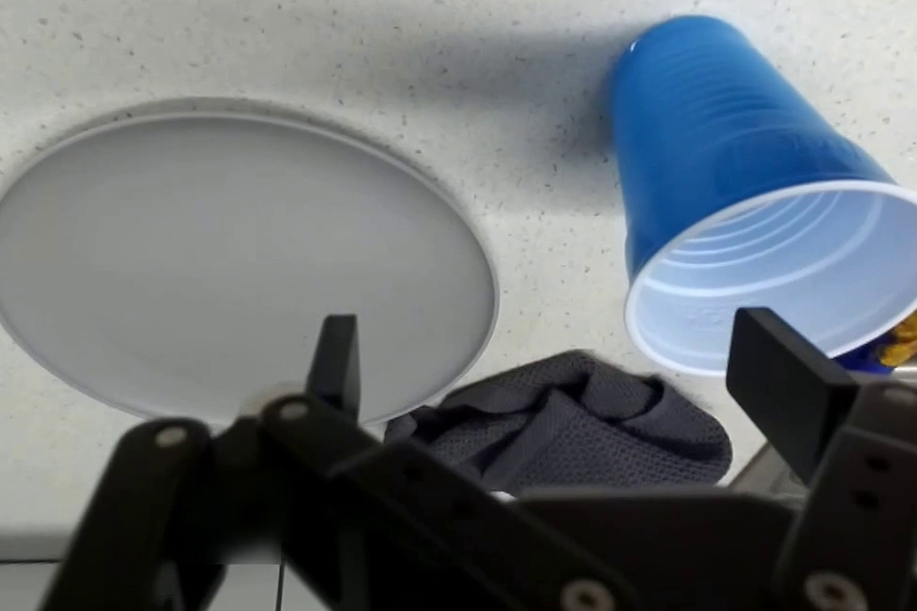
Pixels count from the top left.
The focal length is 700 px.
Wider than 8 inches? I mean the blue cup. no
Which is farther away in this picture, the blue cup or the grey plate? Seen from the camera, of the blue cup and the grey plate the further one is the grey plate.
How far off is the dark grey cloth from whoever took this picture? The camera sees the dark grey cloth at a depth of 17.1 inches.
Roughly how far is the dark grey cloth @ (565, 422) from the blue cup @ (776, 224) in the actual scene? As the crow flies, the dark grey cloth @ (565, 422) to the blue cup @ (776, 224) is 8.3 inches.
